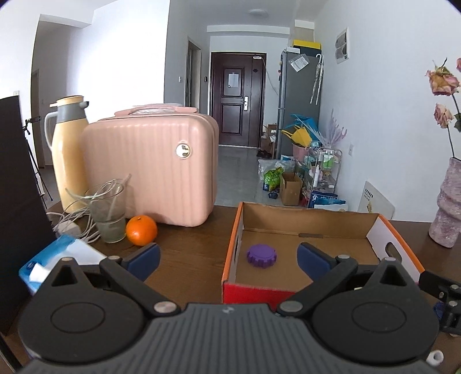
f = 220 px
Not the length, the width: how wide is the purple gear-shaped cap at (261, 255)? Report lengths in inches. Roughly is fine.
2 in.

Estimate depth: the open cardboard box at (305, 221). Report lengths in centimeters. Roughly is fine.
44 cm.

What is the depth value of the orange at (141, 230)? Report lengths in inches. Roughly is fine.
15 in.

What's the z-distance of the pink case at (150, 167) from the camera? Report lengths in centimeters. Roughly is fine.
40 cm.

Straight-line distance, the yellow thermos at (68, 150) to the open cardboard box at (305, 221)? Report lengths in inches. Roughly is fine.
23 in.

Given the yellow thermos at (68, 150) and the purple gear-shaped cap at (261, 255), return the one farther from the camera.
The yellow thermos.

